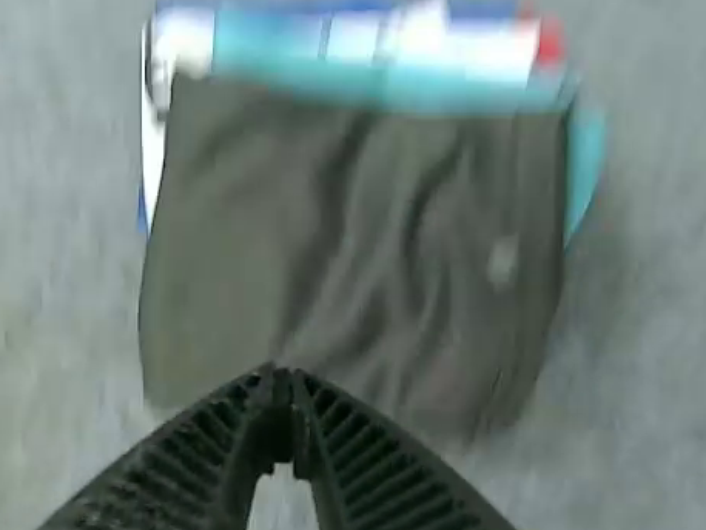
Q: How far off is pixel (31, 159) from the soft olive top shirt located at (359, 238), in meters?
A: It's about 0.169 meters.
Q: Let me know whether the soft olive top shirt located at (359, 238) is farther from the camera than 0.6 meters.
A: No
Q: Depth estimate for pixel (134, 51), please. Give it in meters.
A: Around 0.349 meters.
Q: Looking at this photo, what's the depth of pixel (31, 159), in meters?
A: I'd say 0.335 meters.
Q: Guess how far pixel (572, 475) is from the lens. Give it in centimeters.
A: The depth is 32.1 centimeters.
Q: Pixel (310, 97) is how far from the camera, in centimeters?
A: It's roughly 29.9 centimeters from the lens.
